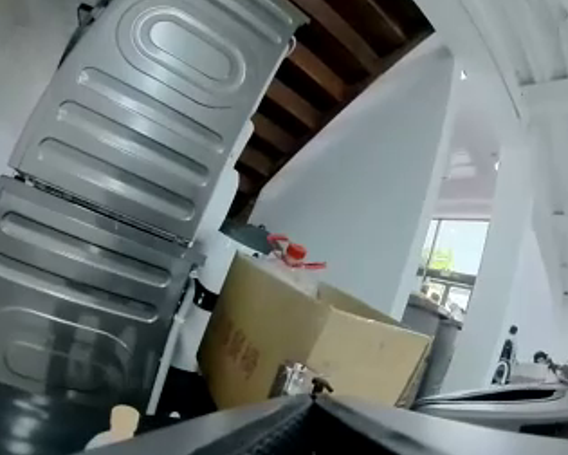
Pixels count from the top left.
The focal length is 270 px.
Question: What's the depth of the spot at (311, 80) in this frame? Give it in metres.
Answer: 1.63 m

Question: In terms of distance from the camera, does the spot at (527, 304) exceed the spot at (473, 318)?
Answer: yes

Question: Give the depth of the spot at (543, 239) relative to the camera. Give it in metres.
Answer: 2.52 m

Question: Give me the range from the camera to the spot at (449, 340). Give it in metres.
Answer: 1.54 m

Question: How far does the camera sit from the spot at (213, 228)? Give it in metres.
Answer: 0.75 m

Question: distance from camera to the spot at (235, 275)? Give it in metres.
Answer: 0.91 m

